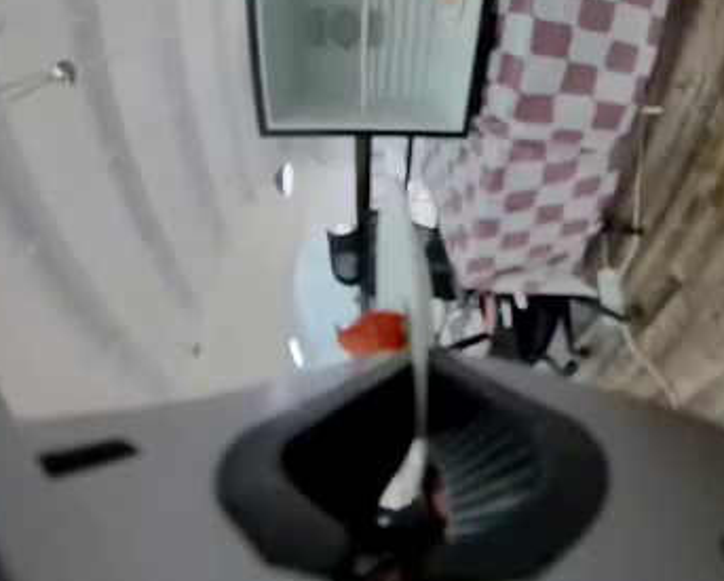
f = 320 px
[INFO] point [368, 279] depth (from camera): 1.481m
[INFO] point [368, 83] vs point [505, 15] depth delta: 0.302m
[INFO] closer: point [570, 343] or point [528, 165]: Point [528, 165]
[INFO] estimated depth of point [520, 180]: 0.587m
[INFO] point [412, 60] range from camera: 0.635m
